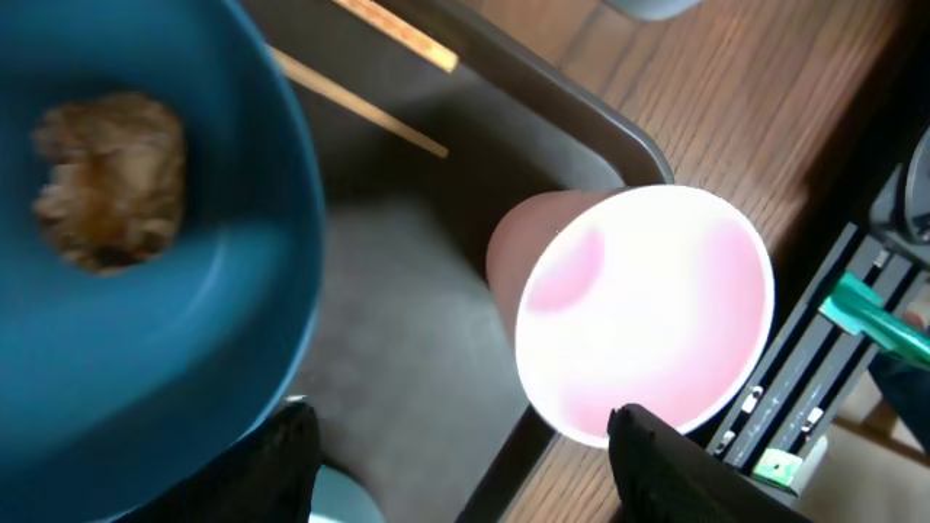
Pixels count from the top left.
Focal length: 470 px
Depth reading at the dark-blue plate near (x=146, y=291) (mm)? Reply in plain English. That's 179 millimetres.
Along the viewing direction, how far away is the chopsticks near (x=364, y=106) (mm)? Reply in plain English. That's 178 millimetres.
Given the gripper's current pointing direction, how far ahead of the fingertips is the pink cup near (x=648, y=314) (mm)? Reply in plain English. Approximately 73 millimetres.
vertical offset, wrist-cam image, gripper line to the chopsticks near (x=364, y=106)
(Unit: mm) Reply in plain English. About 46 millimetres up.
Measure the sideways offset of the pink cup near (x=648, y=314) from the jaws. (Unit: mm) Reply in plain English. 65 millimetres right to line up with the pink cup near (x=648, y=314).
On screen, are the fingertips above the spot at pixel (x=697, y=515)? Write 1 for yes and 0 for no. 1.
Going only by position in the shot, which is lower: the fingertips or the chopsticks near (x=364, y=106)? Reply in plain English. The fingertips are lower in the shot.
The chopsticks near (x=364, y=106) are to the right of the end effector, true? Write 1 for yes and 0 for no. 0
